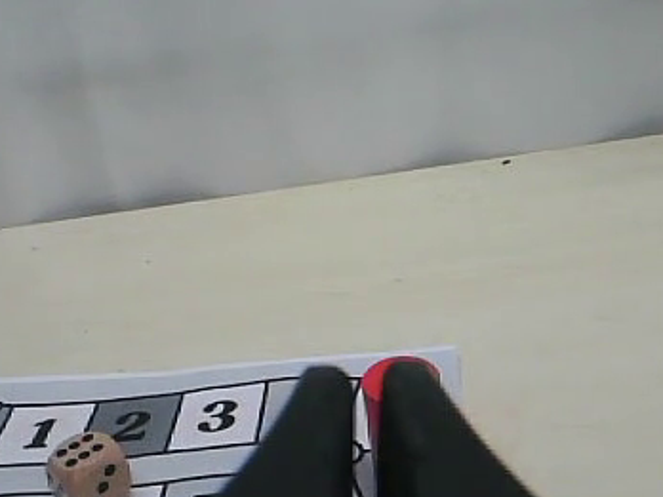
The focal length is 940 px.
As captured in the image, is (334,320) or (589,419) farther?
(334,320)

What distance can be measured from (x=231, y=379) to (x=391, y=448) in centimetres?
41.8

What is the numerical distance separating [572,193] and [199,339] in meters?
0.286

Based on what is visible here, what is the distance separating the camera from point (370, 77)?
0.700 m

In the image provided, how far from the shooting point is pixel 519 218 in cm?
63.7

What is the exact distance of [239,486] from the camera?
86 mm

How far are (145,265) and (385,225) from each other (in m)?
0.167

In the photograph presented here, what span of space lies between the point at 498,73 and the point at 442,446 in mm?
645

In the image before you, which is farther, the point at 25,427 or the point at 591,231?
the point at 591,231

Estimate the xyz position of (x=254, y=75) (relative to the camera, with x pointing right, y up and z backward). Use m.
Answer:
(-0.057, 0.128, -0.690)

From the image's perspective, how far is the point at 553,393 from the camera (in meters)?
0.467

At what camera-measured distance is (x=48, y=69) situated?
2.217 ft

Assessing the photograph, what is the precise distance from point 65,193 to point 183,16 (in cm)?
16.9

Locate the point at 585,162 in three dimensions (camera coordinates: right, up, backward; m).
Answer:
(0.191, 0.064, -0.702)

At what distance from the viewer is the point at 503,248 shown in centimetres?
60.2

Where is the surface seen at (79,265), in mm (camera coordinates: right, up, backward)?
(-176, -12, -657)

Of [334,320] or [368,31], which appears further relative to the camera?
[368,31]

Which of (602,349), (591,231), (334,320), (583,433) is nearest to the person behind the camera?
(583,433)

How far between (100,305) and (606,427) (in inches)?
12.68

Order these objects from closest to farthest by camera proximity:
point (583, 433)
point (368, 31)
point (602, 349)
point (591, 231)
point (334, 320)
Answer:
point (583, 433)
point (602, 349)
point (334, 320)
point (591, 231)
point (368, 31)

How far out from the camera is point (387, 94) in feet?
2.322

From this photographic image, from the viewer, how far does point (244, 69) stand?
68.7cm

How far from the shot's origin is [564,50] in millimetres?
706
